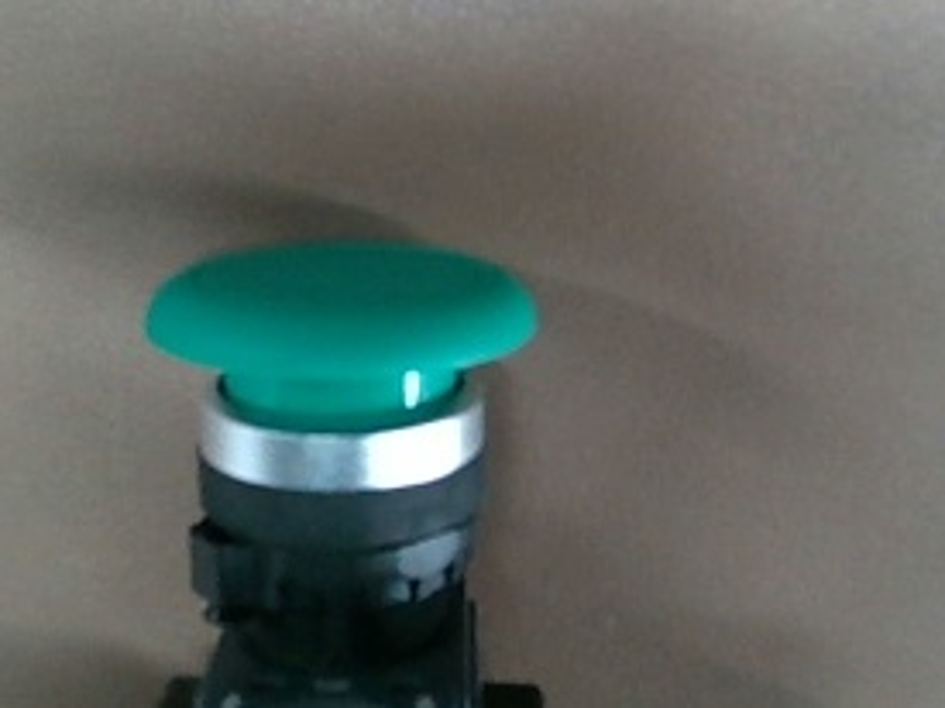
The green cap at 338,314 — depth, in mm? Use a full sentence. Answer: Along the camera's viewing axis, the green cap at 338,314 is 123mm out.
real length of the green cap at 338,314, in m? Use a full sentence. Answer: At its longest, the green cap at 338,314 measures roughly 0.036m.
